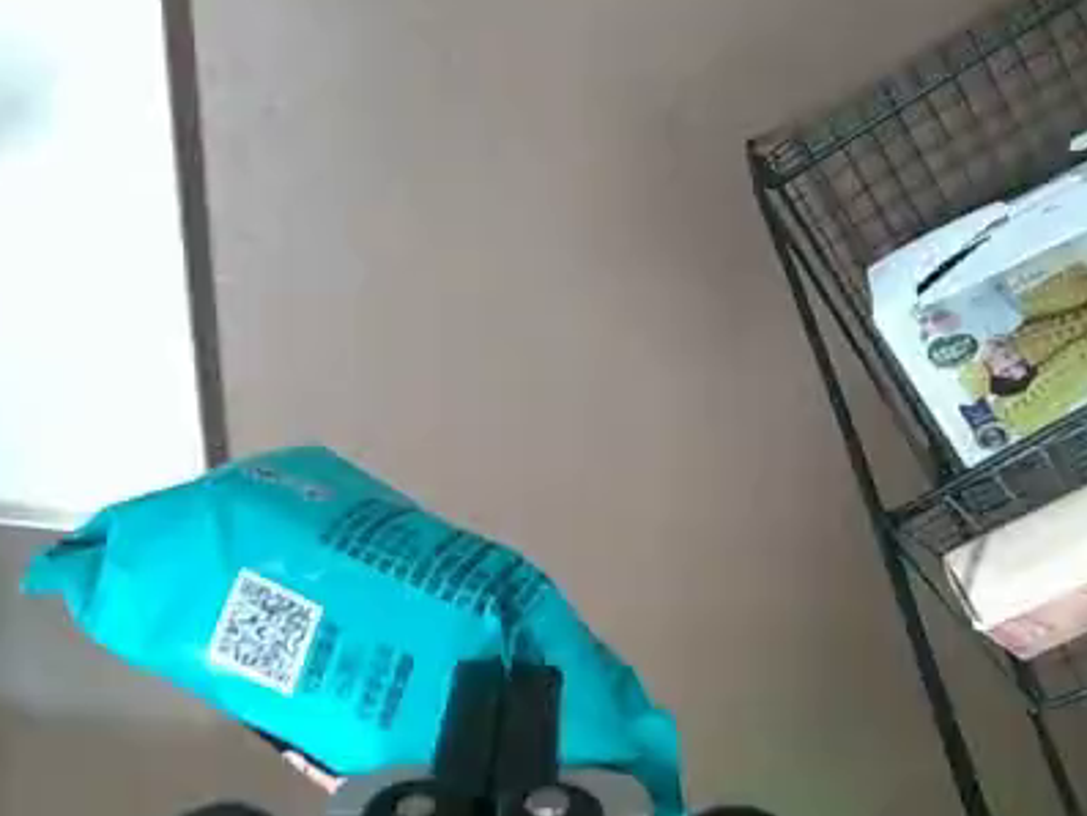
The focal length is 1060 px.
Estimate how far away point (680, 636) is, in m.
0.58
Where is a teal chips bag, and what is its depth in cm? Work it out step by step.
Pixel: (351, 612)
Edge pixels: (317, 763), (446, 522)
Size in pixels = √((446 - 317)² + (763 - 522)²) = 273 px
Real size ≈ 4.0 cm
Depth = focal length · real size / size in pixels = 1060 · 4.0 / 273 = 15.5 cm
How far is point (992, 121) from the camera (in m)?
0.44
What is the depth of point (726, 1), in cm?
43.5
